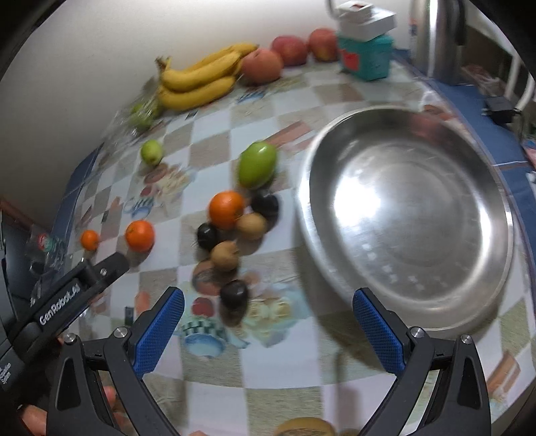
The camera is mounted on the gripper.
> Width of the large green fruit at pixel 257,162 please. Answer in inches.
1.4 in
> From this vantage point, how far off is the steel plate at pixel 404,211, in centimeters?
16.3 cm
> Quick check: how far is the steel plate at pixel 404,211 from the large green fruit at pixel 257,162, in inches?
5.9 in
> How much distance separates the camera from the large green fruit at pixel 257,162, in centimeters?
18.9 cm
